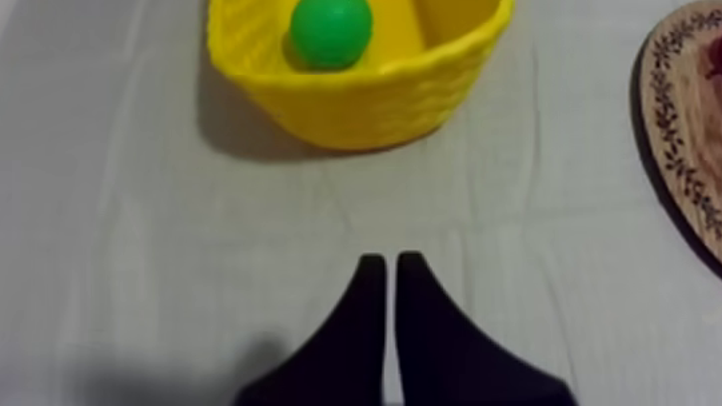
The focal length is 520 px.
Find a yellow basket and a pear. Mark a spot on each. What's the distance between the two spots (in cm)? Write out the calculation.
Yellow basket: pixel (377, 104), depth: about 30.9 cm
Pear: pixel (332, 26), depth: about 37.7 cm
Offset in the image plane: about 7.5 cm
Depth offset = 37.7 - 30.9 = 6.8 cm
Distance = sqrt(offset in the image plane^2 + depth offset^2) = sqrt(7.5^2 + 6.8^2) = 10.1 cm
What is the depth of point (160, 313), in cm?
32.8
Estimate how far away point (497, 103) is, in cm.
40.4
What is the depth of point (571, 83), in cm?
41.2
